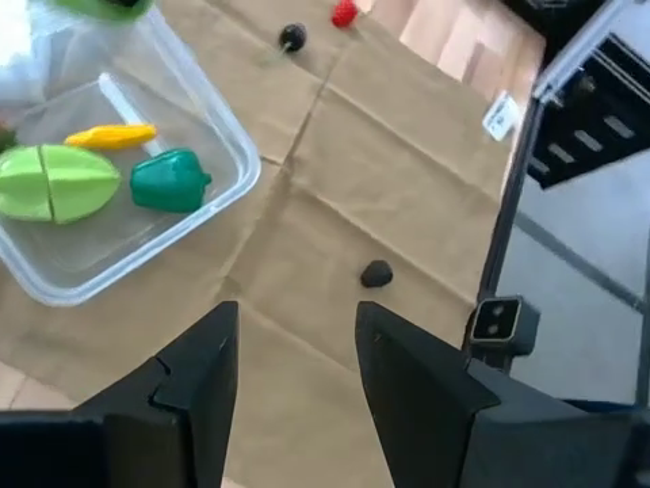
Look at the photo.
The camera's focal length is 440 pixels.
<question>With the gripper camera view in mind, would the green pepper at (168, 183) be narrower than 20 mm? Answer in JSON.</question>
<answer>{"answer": false}</answer>
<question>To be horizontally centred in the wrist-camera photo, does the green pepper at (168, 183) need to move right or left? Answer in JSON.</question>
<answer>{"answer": "right"}</answer>
